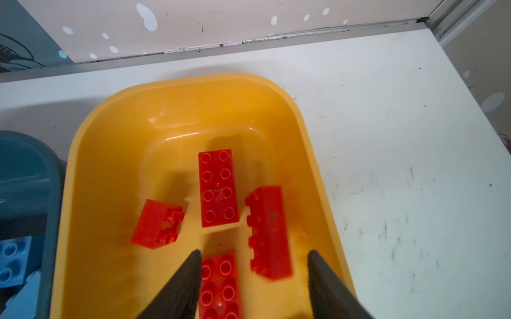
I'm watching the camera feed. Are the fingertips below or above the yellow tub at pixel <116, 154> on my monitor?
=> below
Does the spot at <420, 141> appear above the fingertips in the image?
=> yes
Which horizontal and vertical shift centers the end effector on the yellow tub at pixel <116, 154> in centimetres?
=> 11.2 left and 2.3 up
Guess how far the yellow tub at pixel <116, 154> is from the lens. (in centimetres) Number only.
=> 14.6
